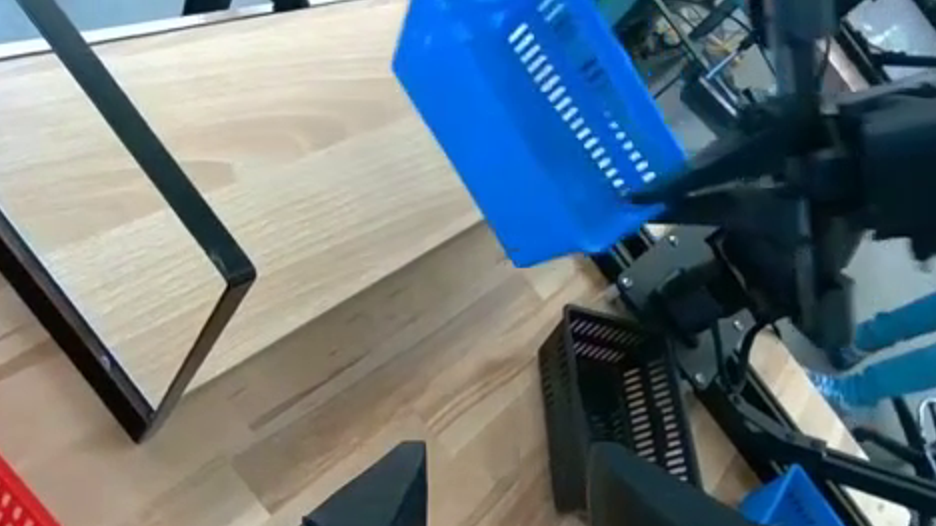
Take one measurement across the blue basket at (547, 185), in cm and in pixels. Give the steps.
True size ≈ 12.1 cm
Opposite edges: (451, 159), (625, 52)
Size in the image = √((625 - 451)² + (159 - 52)²) = 204 px
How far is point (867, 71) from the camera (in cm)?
140.2
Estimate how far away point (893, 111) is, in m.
0.296
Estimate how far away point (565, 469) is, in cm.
46.4
